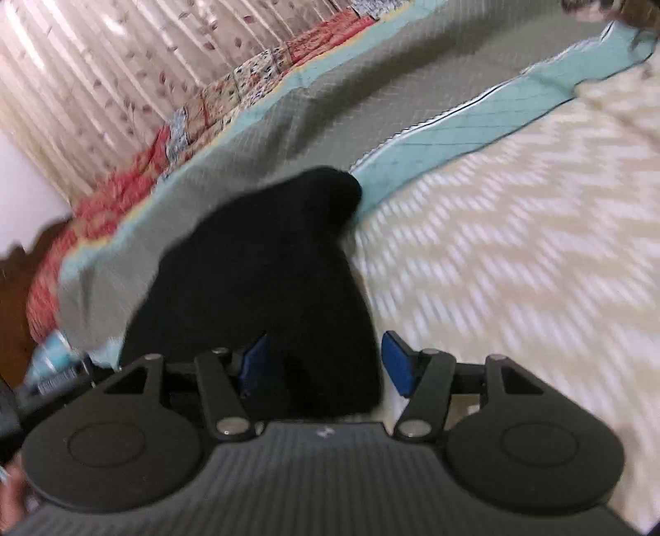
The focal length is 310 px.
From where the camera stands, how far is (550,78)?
9.01 inches

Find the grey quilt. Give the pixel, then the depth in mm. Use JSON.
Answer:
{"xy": [289, 120], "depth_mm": 473}

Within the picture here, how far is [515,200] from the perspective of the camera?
185 millimetres

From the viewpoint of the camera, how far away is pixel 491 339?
5.46 inches

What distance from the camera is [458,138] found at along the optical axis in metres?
0.267

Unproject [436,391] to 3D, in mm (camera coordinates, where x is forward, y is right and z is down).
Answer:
(71, 28, 32)

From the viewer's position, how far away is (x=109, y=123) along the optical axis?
1.014 meters

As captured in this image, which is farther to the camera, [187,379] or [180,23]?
[180,23]

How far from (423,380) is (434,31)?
0.514 m

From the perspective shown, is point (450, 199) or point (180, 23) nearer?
point (450, 199)

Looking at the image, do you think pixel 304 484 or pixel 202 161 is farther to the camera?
pixel 202 161

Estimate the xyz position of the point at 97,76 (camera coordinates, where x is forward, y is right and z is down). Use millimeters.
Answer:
(850, -989, -816)

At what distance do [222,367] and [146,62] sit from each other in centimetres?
136.8

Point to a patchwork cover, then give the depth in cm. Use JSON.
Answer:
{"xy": [231, 91], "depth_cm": 81.5}

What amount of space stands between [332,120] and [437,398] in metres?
0.470

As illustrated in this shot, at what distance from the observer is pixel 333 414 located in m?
0.159

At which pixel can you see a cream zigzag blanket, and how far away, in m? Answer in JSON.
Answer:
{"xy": [516, 231], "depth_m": 0.169}

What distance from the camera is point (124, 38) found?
2.548 feet

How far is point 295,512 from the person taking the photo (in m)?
0.036

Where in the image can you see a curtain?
(83, 74)

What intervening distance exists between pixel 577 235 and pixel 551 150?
3.76 inches
